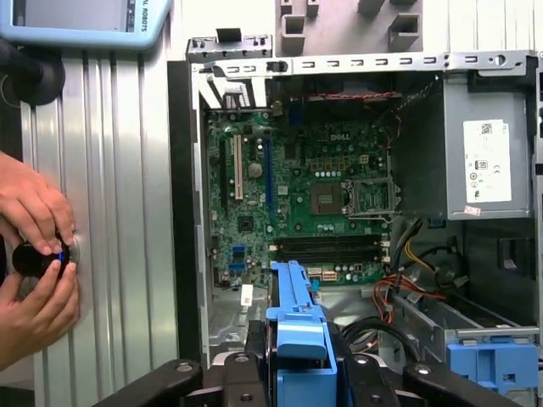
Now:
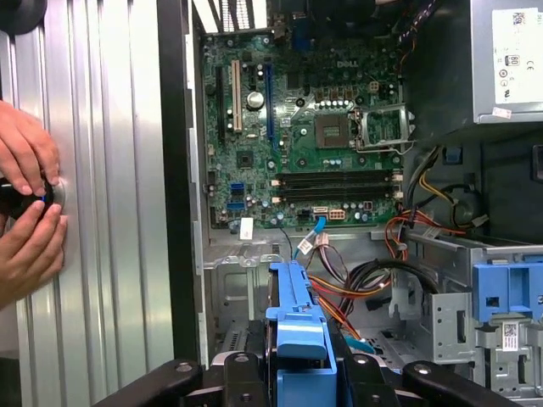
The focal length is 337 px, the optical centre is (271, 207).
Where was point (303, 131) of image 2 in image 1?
[299, 198]
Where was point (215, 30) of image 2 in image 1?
[218, 107]
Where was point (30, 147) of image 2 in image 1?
[49, 211]
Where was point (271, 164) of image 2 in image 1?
[269, 228]
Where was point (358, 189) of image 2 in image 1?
[349, 252]
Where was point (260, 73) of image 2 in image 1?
[260, 146]
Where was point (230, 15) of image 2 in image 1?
[232, 96]
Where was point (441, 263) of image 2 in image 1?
[421, 335]
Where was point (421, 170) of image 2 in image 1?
[406, 237]
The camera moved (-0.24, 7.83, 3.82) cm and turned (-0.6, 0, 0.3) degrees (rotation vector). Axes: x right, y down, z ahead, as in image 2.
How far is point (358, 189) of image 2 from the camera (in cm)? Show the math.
Match in image 1: (349, 252)
Lens distortion: small
With the camera's turn undone = (349, 252) rotated by (0.6, 0, -0.3) degrees = (349, 248)
Parallax in y = 248 - 189 = 59 px
Pixels from centre = 248 - 207 = 41 px
Depth = (focal length · move down - pixels from centre · move ahead) / parallax = (337 · 7.83 - 41 · 3.82) / 59 = (2638.71 - 156.62) / 59 = 2482.09 / 59 = 42.1 cm
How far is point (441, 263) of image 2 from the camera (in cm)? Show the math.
Match in image 1: (421, 335)
Lens distortion: small
With the camera's turn undone = (421, 335) rotated by (0.6, 0, -0.3) degrees = (421, 330)
Parallax in y = 330 - 263 = 67 px
Pixels from centre = 330 - 207 = 123 px
Depth = (focal length · move down - pixels from centre · move ahead) / parallax = (337 · 7.83 - 123 · 3.82) / 67 = (2638.71 - 469.86) / 67 = 2168.85 / 67 = 32.4 cm
